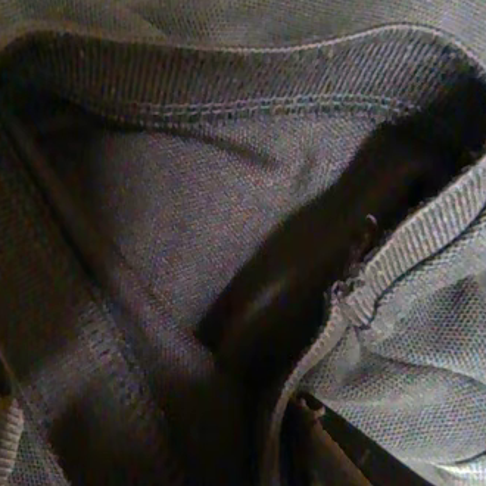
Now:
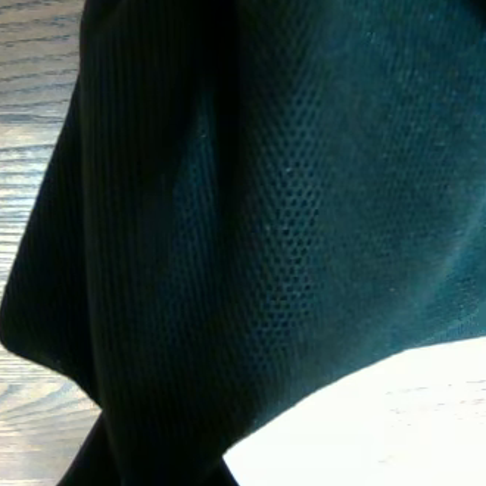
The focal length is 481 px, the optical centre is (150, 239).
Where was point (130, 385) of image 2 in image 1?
moved
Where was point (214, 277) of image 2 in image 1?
moved
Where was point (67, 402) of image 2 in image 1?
out of view
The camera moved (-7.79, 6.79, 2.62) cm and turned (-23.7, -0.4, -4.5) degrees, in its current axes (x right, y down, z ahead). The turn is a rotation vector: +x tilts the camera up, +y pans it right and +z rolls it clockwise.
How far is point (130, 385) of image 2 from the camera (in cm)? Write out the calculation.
In image 1: it moved, so can't triangulate
Estimated depth: about 7.1 cm
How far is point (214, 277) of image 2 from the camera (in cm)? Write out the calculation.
In image 1: it moved, so can't triangulate
Estimated depth: about 7.0 cm
